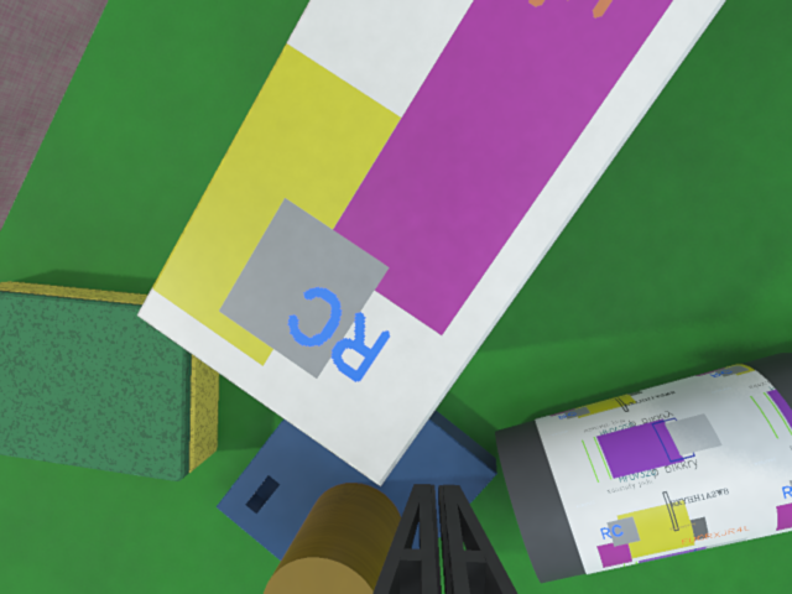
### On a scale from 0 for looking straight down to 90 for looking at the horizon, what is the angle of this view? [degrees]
11°.

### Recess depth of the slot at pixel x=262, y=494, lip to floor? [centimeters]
1.0 cm.

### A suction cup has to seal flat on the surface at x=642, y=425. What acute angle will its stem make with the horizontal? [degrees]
31°.

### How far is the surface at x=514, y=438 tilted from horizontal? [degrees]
80°.

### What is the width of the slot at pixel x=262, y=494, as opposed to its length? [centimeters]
0.6 cm.

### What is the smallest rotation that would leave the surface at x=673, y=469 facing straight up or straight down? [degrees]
24°.

